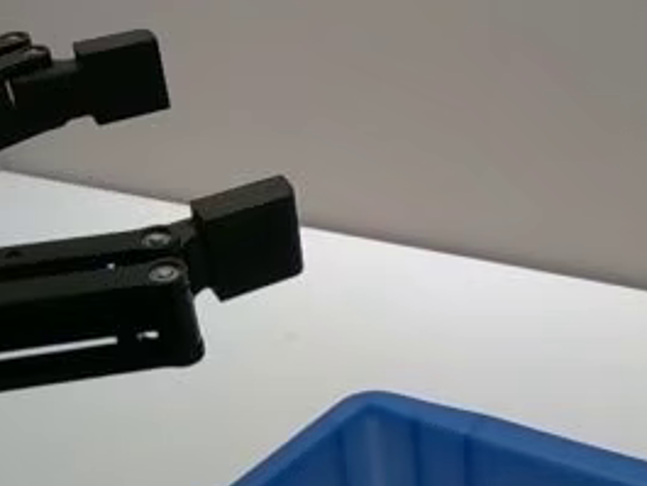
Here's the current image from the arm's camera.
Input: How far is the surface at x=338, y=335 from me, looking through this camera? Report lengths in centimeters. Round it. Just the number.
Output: 56
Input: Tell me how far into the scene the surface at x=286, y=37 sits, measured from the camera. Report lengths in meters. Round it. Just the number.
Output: 0.67
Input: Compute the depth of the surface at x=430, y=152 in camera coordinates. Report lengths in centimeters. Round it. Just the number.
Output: 63
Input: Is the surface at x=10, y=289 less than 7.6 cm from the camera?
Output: no
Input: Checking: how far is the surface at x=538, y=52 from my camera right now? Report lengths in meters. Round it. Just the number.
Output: 0.56
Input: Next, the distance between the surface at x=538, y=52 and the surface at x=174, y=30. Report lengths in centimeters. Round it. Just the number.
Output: 30
